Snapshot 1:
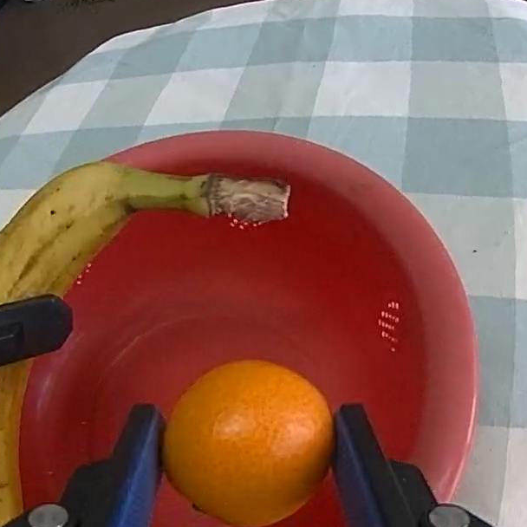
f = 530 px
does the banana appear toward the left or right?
left
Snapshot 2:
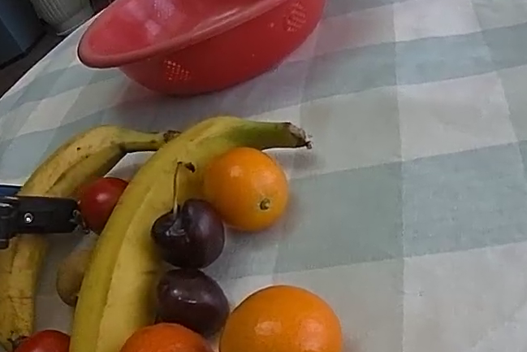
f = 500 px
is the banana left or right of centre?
left
